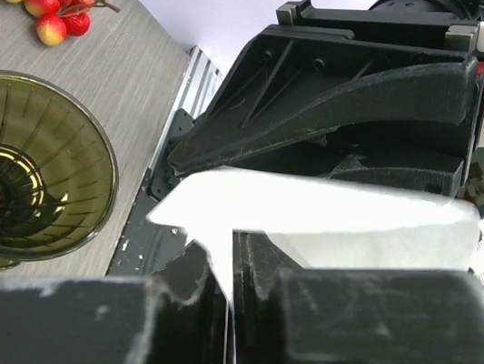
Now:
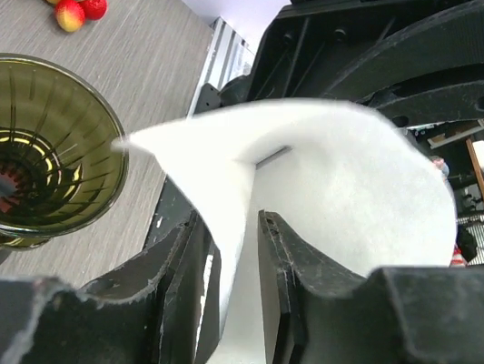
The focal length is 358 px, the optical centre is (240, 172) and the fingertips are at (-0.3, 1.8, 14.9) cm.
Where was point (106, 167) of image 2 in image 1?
[94, 191]
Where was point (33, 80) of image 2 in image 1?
[29, 99]
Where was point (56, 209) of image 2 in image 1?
[39, 231]
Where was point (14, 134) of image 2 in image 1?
out of view
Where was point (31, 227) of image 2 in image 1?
[18, 249]
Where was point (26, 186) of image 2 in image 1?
[3, 203]
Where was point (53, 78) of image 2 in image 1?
[49, 99]
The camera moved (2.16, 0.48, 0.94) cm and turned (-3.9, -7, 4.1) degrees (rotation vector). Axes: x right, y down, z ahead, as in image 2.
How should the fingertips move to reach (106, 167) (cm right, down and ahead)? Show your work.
Match in image 1: (94, 191)
Lens distortion: small
Corrected for the turn = (94, 191) rotated by (3.9, 7, -4.1) degrees = (144, 175)
Parallax in x = 144 - 106 = 38 px
Pixels from centre = 144 - 240 = -96 px
Depth = (focal length * move right - pixels from centre * move ahead) / parallax = (358 * 2.16 - (-96) * 0.94) / 38 = (773.28 - (-90.24)) / 38 = 863.52 / 38 = 22.7 cm
Right of the camera = (x - centre x) * depth / focal length = (106 - 240) * 22.7 / 358 = -8.5 cm
Down from the camera = (y - centre y) * depth / focal length = (167 - 172) * 22.7 / 358 = -0.3 cm
Offset = (right, down, depth) - fingertips = (-8.5, -0.3, 22.7) - (-0.3, 1.8, 14.9) = (-8.2, -2.1, 7.8) cm
Would closing now pinch that exact spot? no
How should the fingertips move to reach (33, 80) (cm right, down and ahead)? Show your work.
Match in image 1: (29, 99)
Lens distortion: small
Corrected for the turn = (29, 99) rotated by (3.9, 7, -4.1) degrees = (77, 92)
Parallax in x = 77 - 33 = 44 px
Pixels from centre = 77 - 240 = -163 px
Depth = (focal length * move right - pixels from centre * move ahead) / parallax = (358 * 2.16 - (-163) * 0.94) / 44 = (773.28 - (-153.22)) / 44 = 926.5 / 44 = 21.1 cm
Right of the camera ~ -12.4 cm
Down from the camera ~ -5.4 cm
Offset = (right, down, depth) - fingertips = (-12.4, -5.4, 21.1) - (-0.3, 1.8, 14.9) = (-12.1, -7.2, 6.2) cm
Would closing now pinch that exact spot? no
